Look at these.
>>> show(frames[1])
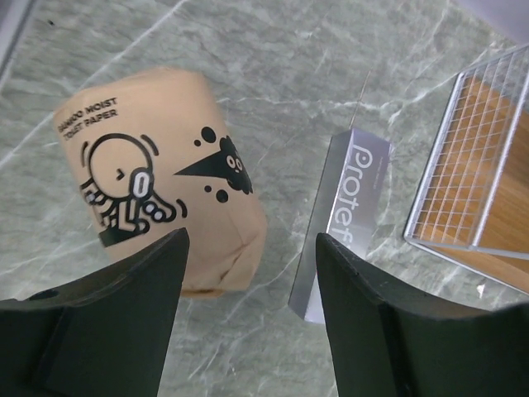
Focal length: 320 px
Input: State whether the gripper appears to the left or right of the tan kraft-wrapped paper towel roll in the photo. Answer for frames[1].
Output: Right.
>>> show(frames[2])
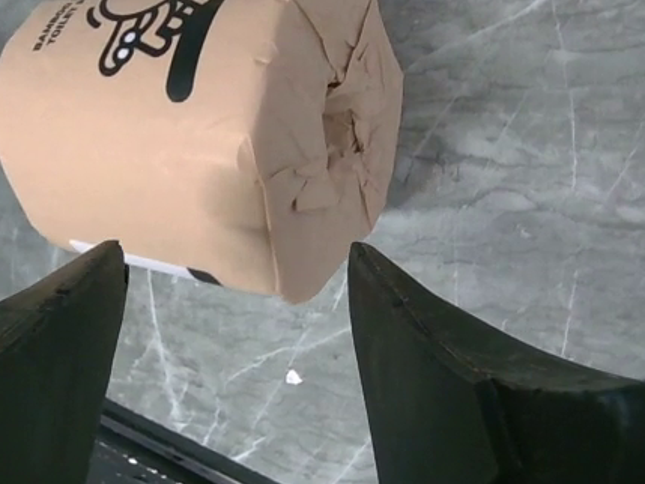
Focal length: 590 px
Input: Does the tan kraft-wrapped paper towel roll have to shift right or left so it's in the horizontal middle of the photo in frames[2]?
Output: Right.
